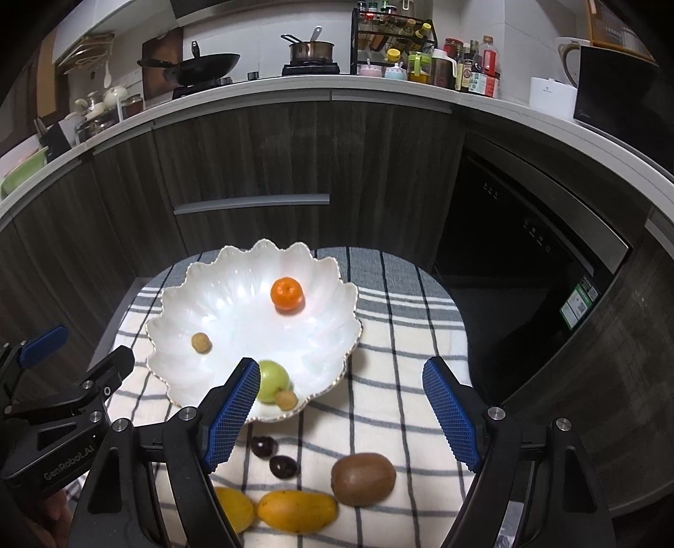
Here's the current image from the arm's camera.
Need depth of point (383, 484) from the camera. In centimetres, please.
Looks like 18.8 centimetres.
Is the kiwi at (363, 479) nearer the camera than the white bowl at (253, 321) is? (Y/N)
Y
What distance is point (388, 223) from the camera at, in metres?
0.885 metres from the camera.
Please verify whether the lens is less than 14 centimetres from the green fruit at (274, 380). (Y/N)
N
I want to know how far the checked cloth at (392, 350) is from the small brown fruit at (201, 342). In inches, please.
About 10.4 inches apart.
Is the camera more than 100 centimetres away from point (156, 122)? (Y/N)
N
